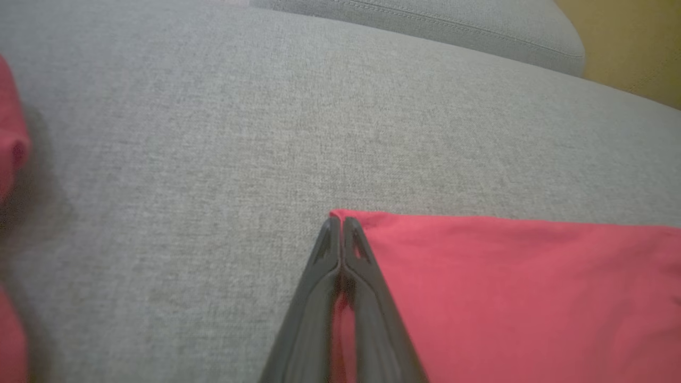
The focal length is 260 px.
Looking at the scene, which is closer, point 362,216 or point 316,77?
point 362,216

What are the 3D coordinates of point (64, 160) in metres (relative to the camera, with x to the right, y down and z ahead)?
(-0.109, -0.017, 0.097)

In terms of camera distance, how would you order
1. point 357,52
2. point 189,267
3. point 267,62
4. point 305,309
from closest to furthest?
point 305,309
point 189,267
point 267,62
point 357,52

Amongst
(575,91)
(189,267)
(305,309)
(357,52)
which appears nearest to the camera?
(305,309)

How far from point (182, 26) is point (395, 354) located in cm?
20.8

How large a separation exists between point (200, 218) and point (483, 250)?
4.48 inches

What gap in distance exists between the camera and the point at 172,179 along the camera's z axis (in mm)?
101

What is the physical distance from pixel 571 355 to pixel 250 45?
218 mm

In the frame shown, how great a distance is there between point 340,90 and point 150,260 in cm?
12.3

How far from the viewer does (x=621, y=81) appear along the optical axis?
42.0 centimetres

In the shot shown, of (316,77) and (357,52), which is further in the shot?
(357,52)

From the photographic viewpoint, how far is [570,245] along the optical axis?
0.117 m

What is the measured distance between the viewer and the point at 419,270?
0.325 ft

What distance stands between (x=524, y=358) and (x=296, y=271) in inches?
3.35

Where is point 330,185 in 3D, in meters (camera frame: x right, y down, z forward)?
(-0.005, -0.007, 0.113)

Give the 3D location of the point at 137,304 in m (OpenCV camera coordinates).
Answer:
(-0.064, 0.032, 0.079)

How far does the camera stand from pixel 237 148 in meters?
0.114

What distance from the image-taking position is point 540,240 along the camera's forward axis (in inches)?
4.57

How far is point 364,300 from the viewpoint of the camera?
69 mm

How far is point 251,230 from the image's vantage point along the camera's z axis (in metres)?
0.097

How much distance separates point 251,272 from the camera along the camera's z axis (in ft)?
0.294

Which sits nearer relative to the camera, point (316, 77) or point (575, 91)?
point (316, 77)

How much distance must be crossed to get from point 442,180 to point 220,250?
0.102 m
